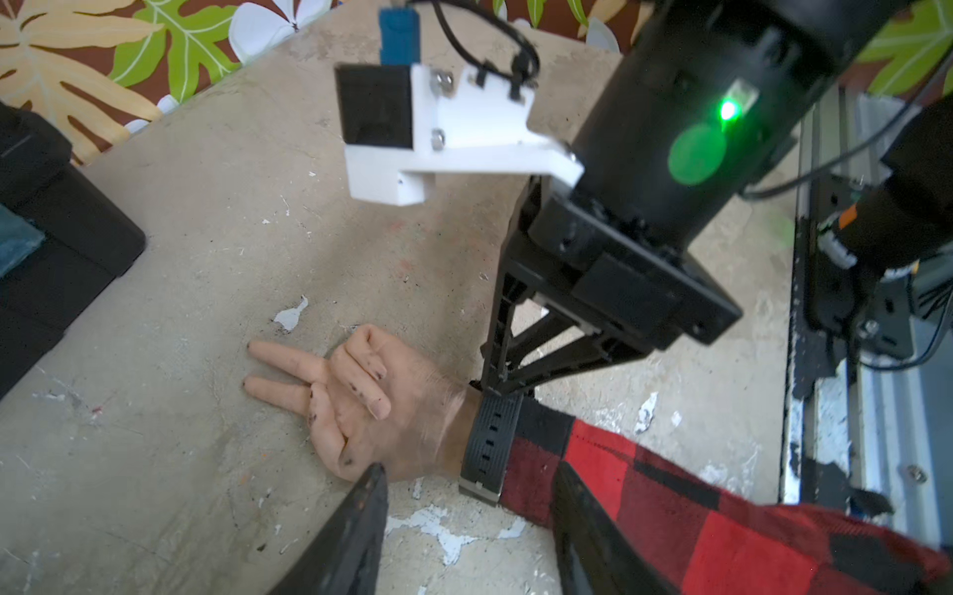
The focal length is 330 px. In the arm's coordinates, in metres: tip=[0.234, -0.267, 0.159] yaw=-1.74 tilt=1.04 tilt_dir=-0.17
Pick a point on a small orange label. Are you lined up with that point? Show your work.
Small orange label: at (849, 215)
Where the gripper would land, going straight down: (474, 498)
Offset right in the picture: about 0.342 m
Offset up in the picture: about 0.207 m
Picture right, in the arm's axes = (cos(yaw), sin(yaw)) = (cos(-1.74), sin(-1.74)) = (-0.168, -0.986)
Picture up, in the arm's axes = (-sin(yaw), cos(yaw)) = (0.986, -0.168)
Move = offset right * picture right + offset up * picture up = 0.342 * (-0.168, -0.986) + 0.207 * (0.986, -0.168) = (0.147, -0.372) m
Target = tip + move = (0.234, -0.267) + (0.147, -0.372) = (0.381, -0.639) m
Distance to move = sqrt(0.147^2 + (-0.372)^2) = 0.400 m
Lined up (within 0.02 m)? 0.400 >= 0.02, so no
